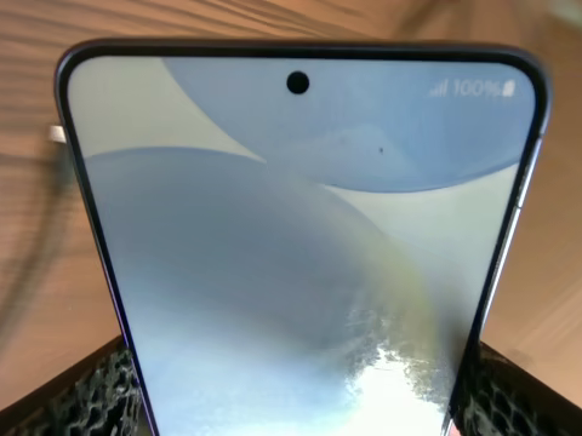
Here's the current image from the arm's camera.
the spot at (160, 122) depth: 6 cm
the spot at (521, 130)-the spot at (364, 377) closer to camera: The spot at (521, 130)
the spot at (477, 340) range from camera: 8 cm
measured distance the spot at (351, 412) to the spot at (160, 122): 8 cm
depth to the spot at (494, 260): 7 cm
